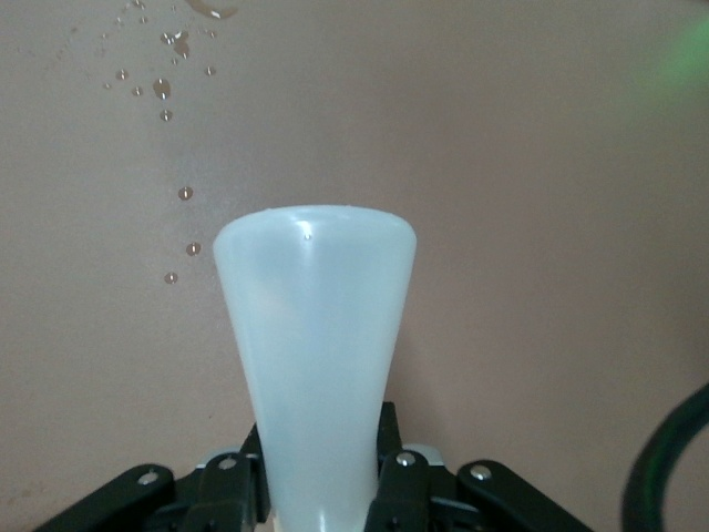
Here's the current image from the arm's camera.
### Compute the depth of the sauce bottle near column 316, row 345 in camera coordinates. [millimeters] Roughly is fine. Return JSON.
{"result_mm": 117}

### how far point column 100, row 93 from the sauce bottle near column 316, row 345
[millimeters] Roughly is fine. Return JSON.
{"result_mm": 344}

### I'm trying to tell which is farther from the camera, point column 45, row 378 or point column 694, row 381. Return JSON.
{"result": "point column 694, row 381"}

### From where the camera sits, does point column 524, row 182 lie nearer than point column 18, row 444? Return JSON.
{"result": false}

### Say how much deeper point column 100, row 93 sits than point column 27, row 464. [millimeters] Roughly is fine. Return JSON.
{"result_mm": 71}

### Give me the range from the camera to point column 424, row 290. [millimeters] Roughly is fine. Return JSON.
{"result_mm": 332}

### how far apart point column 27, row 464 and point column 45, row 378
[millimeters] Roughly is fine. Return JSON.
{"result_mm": 54}

